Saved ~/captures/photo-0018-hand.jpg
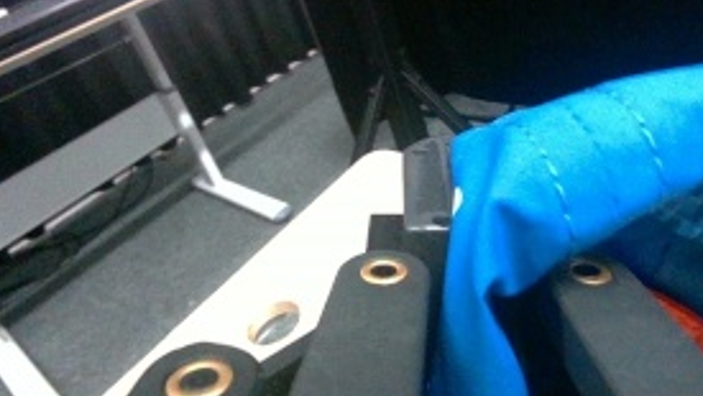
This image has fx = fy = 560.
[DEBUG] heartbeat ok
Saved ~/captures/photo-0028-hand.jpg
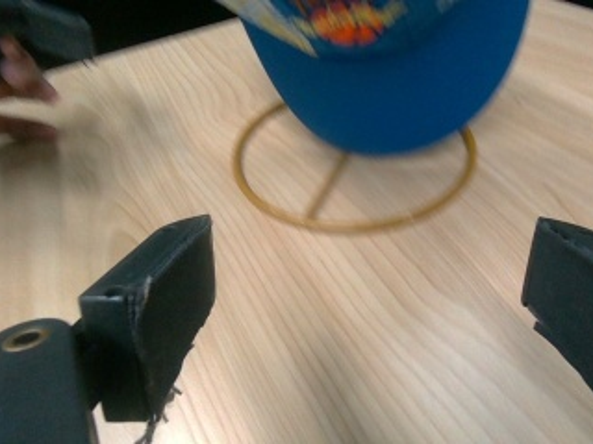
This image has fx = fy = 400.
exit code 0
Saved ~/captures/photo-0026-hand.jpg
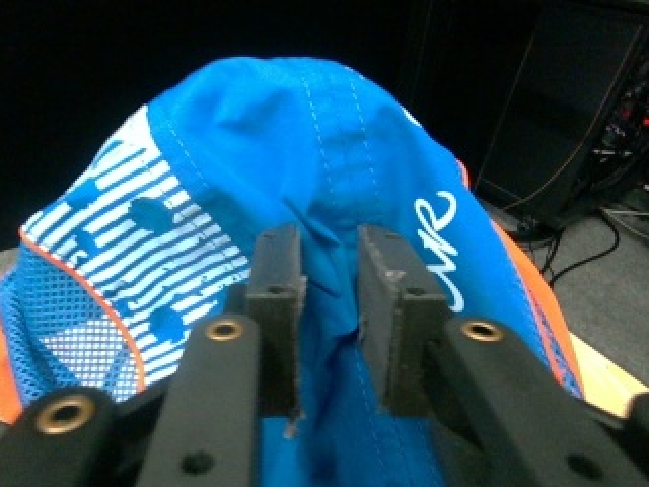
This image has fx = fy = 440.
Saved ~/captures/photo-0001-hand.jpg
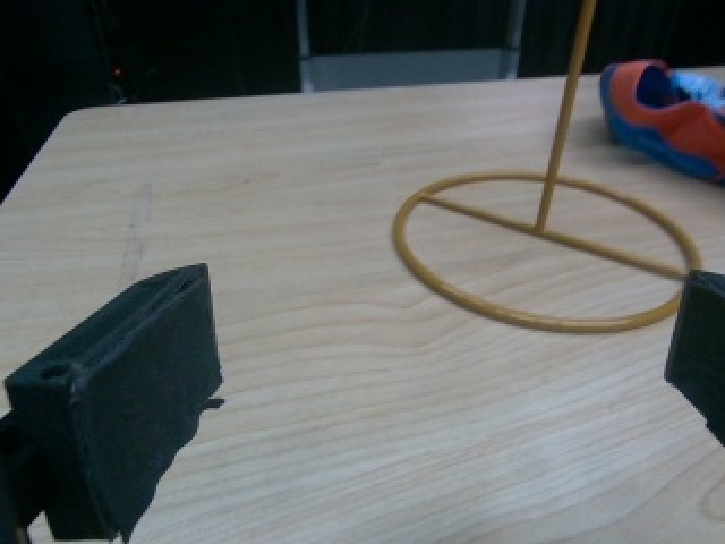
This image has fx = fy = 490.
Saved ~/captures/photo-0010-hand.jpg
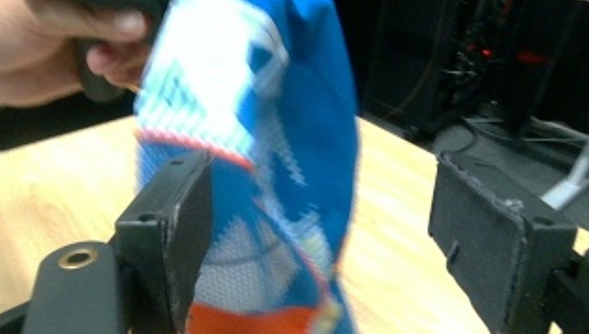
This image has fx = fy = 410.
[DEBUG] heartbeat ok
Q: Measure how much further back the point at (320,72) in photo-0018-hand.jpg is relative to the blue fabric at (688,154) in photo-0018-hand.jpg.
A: 249.0 cm
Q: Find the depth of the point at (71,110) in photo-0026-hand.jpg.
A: 93.8 cm
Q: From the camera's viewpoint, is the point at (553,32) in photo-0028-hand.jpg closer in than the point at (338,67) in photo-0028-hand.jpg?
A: no
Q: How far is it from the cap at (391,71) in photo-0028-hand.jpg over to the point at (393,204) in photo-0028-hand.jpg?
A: 7.5 cm
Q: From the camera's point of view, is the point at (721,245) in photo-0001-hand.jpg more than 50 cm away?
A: no
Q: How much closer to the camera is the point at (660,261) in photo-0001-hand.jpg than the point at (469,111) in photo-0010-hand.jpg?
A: 181.6 cm
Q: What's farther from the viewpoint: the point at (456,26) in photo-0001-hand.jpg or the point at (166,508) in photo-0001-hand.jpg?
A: the point at (456,26) in photo-0001-hand.jpg
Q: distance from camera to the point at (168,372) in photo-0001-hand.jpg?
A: 7.8 cm
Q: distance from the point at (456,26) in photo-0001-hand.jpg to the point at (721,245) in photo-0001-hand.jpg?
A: 200.6 cm
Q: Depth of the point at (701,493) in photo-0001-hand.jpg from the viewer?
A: 14.1 cm
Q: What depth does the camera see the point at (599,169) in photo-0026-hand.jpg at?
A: 159.2 cm
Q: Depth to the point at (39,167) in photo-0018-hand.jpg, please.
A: 158.8 cm
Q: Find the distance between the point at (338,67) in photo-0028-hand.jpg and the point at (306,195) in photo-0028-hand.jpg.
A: 7.5 cm
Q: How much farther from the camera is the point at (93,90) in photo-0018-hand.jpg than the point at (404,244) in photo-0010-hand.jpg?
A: 149.7 cm
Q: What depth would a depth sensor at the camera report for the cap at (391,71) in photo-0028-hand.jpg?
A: 22.0 cm
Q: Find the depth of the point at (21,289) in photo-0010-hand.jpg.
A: 36.5 cm
